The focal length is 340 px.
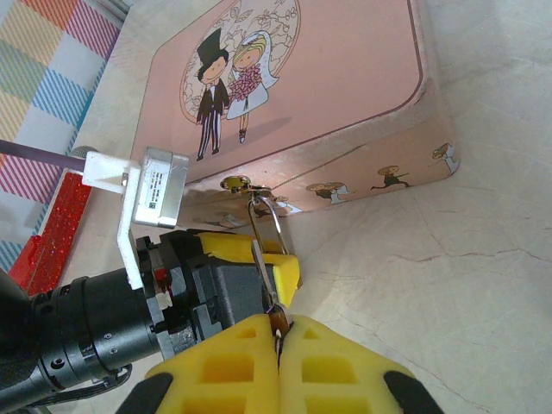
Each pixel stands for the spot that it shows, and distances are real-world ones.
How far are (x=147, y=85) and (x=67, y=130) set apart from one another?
496 mm

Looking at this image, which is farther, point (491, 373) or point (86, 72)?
point (86, 72)

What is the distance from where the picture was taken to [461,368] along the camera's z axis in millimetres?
177

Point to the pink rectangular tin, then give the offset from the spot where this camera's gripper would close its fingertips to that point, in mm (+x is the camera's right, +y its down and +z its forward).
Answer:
[346,69], offset (38, -109, 87)

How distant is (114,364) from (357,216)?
0.178 meters

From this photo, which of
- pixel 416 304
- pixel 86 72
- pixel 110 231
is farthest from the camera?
pixel 86 72

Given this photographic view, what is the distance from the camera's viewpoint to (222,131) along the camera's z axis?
0.748ft

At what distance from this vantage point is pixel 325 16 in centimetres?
20.3

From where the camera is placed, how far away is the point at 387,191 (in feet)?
0.755

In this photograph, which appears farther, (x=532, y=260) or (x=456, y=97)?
(x=456, y=97)

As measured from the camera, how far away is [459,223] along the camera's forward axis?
201mm

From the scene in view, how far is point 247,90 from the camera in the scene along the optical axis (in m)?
0.227

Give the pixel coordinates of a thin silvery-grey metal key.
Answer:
(266, 285)

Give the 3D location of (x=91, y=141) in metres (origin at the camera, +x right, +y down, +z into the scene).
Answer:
(-0.319, -0.118, 0.596)

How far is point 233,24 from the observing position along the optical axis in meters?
0.265

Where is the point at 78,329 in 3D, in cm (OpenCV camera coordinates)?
(-10.1, 6.4, 17.6)

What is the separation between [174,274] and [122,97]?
504mm

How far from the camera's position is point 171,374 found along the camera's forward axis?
0.064 meters
